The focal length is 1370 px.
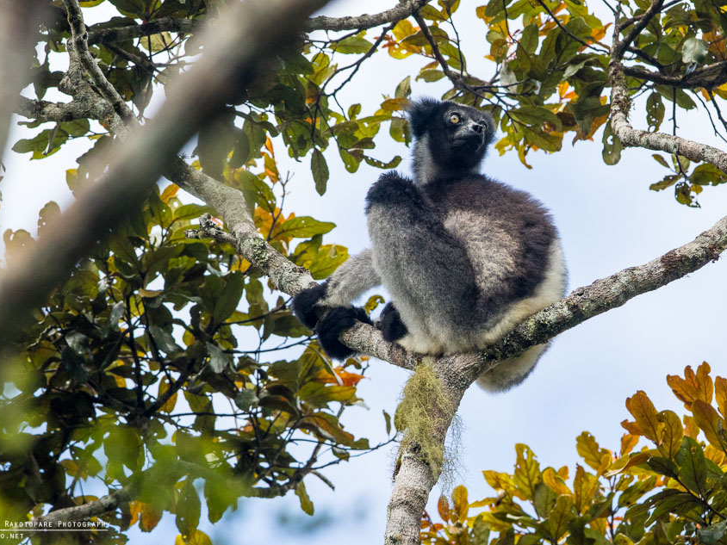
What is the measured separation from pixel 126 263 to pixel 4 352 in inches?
286

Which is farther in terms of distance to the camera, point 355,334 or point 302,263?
point 302,263

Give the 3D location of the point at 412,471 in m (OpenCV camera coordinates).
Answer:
(0.21, 0.84, 5.81)

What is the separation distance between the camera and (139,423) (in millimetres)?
8114

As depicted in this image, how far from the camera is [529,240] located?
873cm

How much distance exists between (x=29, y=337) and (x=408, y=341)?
2220mm

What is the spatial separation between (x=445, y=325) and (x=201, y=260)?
1984 millimetres

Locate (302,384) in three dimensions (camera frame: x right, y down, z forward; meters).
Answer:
(-0.40, 0.75, 9.12)

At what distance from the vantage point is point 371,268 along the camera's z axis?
8.50 m

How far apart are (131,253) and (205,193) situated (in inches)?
24.7

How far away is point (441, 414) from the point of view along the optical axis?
631 centimetres

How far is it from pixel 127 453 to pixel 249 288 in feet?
20.0

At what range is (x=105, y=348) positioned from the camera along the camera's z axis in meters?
8.47

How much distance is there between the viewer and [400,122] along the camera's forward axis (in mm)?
11712

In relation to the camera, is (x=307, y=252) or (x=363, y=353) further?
(x=307, y=252)

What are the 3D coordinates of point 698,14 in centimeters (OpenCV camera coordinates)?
(212, -164, 869)

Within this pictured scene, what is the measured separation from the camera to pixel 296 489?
9.29 meters

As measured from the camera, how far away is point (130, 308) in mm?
8902

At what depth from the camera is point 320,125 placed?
388 inches

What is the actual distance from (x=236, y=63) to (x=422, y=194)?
7684 millimetres
